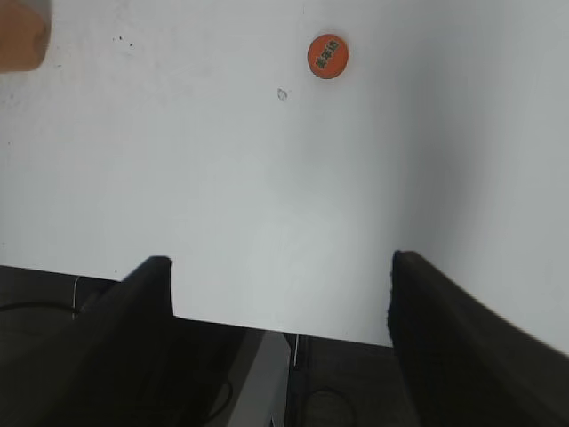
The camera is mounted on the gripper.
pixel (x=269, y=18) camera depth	32.0 cm
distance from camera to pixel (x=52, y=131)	34.9 cm
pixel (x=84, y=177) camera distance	34.9 cm
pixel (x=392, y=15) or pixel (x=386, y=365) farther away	pixel (x=386, y=365)
